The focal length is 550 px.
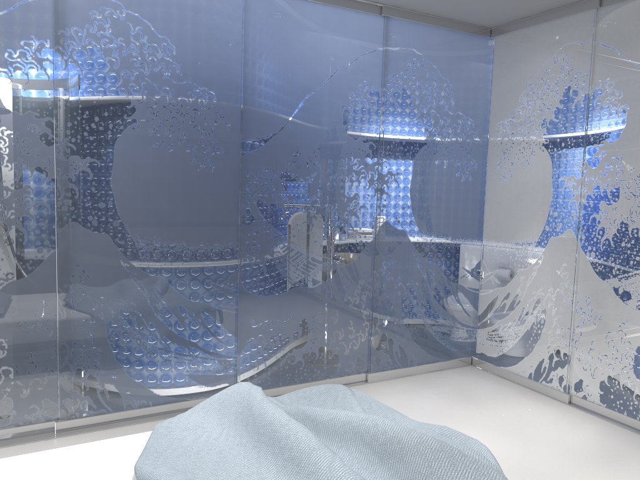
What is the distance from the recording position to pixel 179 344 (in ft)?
11.4

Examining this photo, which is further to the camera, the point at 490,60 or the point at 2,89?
the point at 490,60

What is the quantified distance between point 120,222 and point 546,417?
297 centimetres

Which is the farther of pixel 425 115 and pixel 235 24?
pixel 425 115

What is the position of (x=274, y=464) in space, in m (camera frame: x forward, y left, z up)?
(1.97, 0.16, -0.80)

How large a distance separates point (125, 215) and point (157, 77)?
2.72ft

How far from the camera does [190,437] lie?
2.20m

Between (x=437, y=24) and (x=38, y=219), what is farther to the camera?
(x=437, y=24)

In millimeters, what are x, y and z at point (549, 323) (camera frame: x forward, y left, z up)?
(3982, -1650, -599)

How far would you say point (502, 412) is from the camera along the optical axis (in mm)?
3701

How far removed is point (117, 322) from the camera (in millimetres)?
3286

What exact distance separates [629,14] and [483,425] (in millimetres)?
2724

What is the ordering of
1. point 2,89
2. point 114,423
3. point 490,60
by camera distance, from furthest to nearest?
point 490,60 → point 114,423 → point 2,89

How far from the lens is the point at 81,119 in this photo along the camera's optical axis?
3.08 metres

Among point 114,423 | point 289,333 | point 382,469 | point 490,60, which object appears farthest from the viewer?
point 490,60

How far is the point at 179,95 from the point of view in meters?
3.33

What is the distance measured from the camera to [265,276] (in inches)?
146

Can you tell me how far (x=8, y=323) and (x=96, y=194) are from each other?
2.77 ft

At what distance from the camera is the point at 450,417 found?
141 inches

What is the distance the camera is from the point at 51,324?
10.3 feet

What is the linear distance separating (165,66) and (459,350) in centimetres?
312

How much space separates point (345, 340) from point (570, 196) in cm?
187

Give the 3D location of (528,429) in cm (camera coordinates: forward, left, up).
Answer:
(345, -130, -118)
